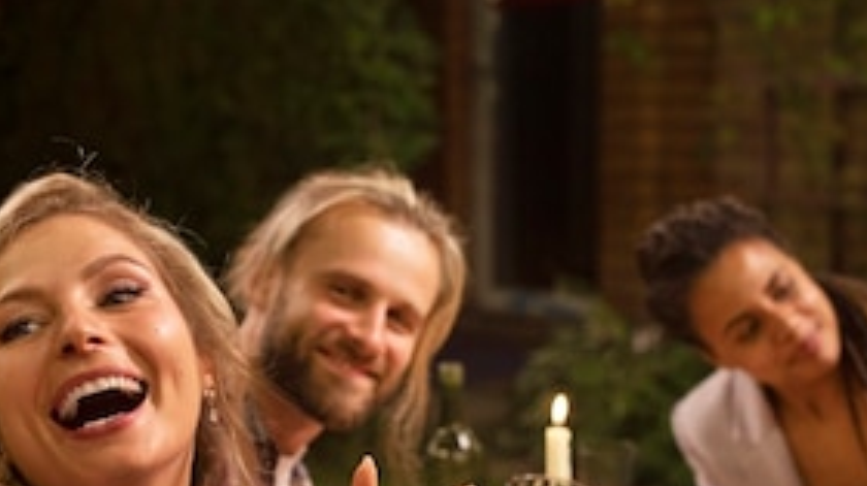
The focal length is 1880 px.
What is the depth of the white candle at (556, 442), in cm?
208.0
